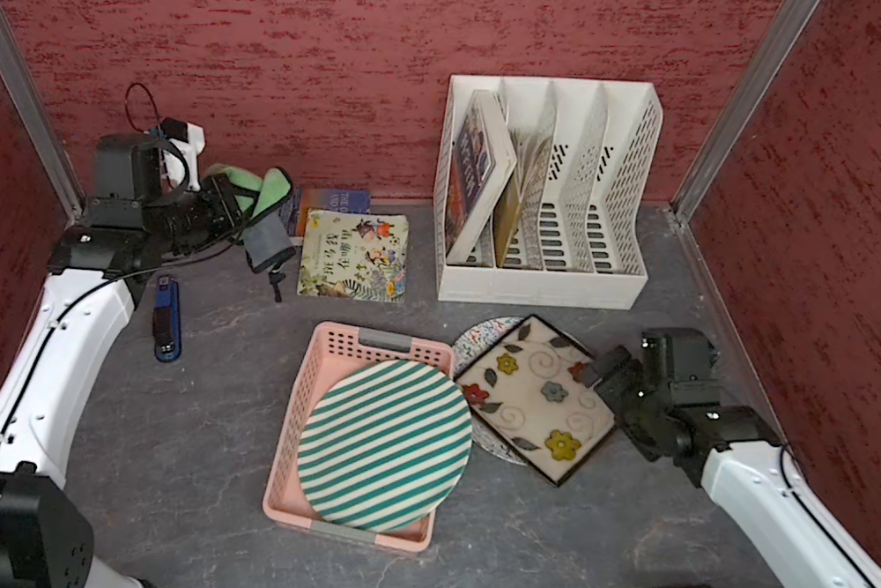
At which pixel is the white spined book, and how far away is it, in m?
(484, 161), 0.955 m
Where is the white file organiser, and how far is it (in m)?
(544, 191), 1.053 m
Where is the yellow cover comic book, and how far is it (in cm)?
(521, 196), 92.0 cm
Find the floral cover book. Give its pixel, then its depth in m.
(347, 255), 1.129 m
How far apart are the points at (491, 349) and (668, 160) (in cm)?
52.9
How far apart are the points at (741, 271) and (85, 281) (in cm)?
106.3
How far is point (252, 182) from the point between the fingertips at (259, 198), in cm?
2.2
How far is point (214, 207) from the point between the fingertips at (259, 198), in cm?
10.2
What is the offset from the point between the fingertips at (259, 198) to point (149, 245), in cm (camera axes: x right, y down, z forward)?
-7.3, 6.3, -20.1
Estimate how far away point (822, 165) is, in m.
0.913
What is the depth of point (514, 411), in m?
0.944
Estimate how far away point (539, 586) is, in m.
0.811
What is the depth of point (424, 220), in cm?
121.4
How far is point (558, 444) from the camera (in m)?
0.909
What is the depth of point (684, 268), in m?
1.163
